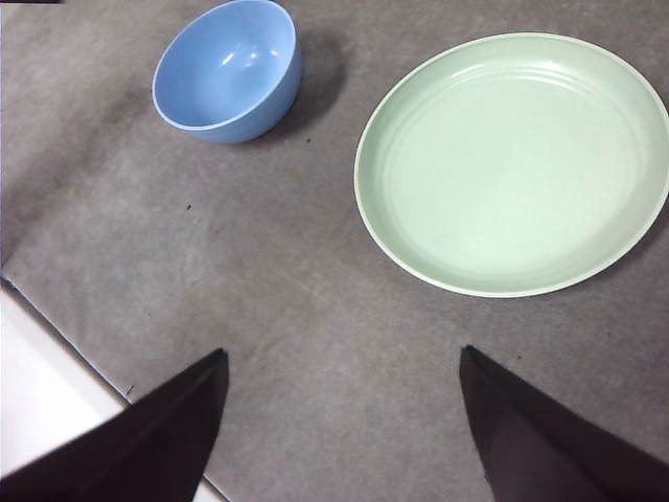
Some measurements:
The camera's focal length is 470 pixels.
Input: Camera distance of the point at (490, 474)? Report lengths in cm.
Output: 10.4 centimeters.
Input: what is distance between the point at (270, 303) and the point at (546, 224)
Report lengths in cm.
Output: 20.3 centimeters.
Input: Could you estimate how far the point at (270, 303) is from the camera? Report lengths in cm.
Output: 35.8 centimeters.
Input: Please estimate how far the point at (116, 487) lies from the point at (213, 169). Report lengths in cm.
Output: 38.2 centimeters.
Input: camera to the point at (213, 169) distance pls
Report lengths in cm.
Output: 43.0 centimeters.
